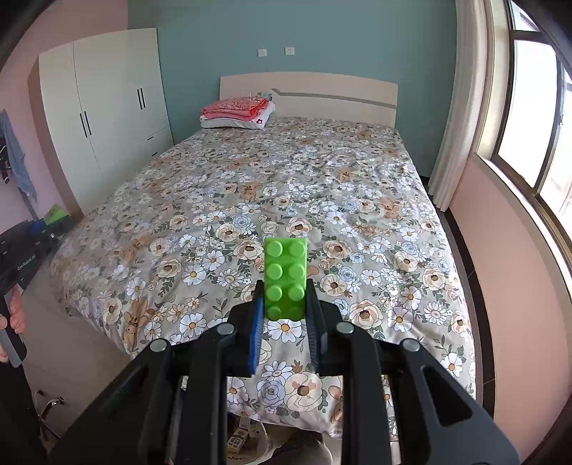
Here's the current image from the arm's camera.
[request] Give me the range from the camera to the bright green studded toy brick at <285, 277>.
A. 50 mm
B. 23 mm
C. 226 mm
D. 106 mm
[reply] D. 106 mm
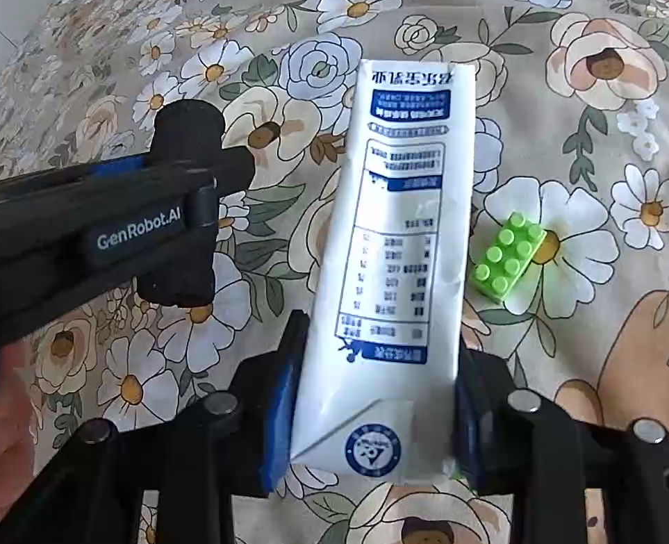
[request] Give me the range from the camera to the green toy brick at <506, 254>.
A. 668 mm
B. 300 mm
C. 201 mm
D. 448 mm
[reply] C. 201 mm
